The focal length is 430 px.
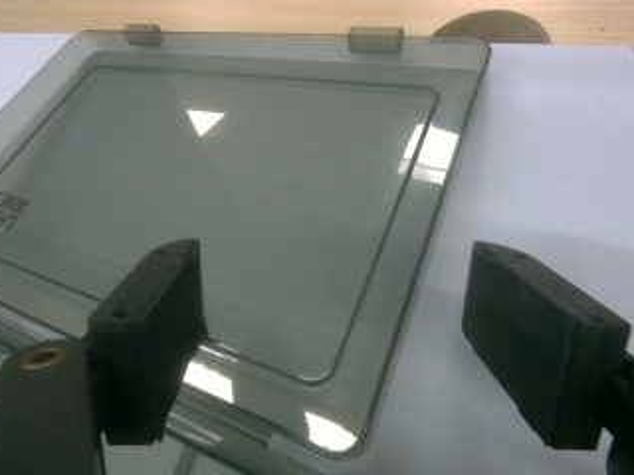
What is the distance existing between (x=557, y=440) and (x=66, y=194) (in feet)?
0.630

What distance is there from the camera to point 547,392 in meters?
0.071

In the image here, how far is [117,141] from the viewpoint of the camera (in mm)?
191

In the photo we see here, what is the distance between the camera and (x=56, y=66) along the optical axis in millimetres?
230

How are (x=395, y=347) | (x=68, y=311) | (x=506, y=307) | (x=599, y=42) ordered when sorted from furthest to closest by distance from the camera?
1. (x=599, y=42)
2. (x=68, y=311)
3. (x=395, y=347)
4. (x=506, y=307)

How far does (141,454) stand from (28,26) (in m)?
0.320

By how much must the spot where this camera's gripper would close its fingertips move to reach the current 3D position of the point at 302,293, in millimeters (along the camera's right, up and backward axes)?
(-8, -11, -25)

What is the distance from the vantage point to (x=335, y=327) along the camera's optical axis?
130 millimetres

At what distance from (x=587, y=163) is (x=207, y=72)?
153mm

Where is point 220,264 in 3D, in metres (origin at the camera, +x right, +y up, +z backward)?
(-0.034, -0.009, -0.150)

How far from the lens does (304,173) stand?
0.156 m

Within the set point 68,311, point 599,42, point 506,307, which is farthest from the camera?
point 599,42

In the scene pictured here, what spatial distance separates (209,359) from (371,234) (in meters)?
0.065

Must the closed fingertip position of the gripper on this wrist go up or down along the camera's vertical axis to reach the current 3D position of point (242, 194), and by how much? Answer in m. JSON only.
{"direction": "up", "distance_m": 0.022}

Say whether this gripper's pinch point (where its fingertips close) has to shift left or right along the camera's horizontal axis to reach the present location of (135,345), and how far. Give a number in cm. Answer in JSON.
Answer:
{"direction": "left", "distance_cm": 3.0}

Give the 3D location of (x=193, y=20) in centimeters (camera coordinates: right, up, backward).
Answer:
(-7.2, 12.7, -24.7)

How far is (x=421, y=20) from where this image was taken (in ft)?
0.648

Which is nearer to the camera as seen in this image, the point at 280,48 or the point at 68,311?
the point at 68,311

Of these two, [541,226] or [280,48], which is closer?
[541,226]

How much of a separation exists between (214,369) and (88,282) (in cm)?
6.4

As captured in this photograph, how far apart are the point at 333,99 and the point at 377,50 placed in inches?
1.00

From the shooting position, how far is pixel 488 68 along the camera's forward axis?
0.499 ft

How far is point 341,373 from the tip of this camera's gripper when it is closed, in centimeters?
3.4

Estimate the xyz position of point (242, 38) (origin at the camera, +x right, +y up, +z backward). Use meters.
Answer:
(-0.034, 0.091, -0.195)

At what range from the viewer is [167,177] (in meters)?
0.174

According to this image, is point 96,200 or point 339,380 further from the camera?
point 96,200

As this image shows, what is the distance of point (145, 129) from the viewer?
0.189 metres
